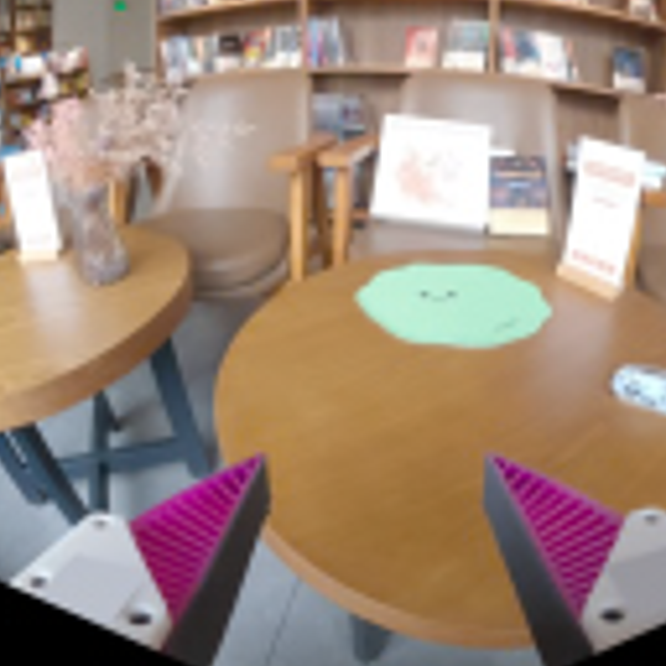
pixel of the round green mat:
x=455, y=304
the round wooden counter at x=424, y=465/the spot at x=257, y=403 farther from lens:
The spot at x=257, y=403.
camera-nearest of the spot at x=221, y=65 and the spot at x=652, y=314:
The spot at x=652, y=314.
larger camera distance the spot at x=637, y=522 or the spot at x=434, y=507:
The spot at x=434, y=507.
